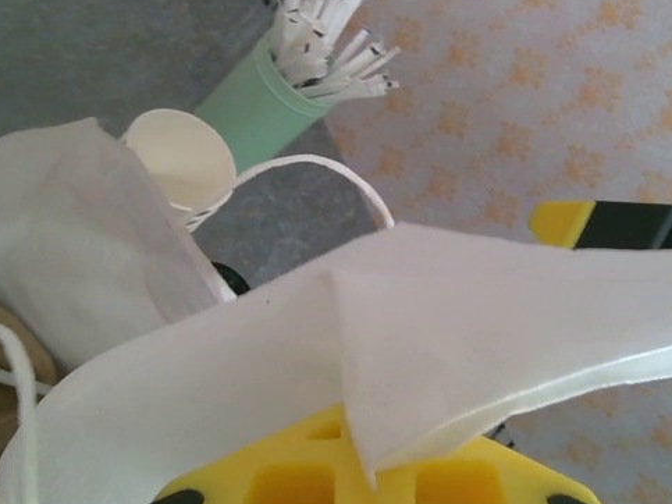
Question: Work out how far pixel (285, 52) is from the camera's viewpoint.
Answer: Around 20.8 inches

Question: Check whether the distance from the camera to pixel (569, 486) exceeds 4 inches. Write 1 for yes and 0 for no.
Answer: 0

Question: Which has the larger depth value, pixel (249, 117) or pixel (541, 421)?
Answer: Pixel (541, 421)

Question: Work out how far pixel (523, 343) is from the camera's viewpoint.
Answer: Around 3.3 inches

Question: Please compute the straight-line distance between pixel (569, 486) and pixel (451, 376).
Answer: Around 0.9 inches

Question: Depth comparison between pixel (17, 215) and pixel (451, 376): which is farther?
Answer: Pixel (17, 215)

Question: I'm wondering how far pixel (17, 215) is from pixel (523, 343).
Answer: Around 11.5 inches

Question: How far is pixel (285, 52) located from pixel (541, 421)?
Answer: Around 24.2 inches

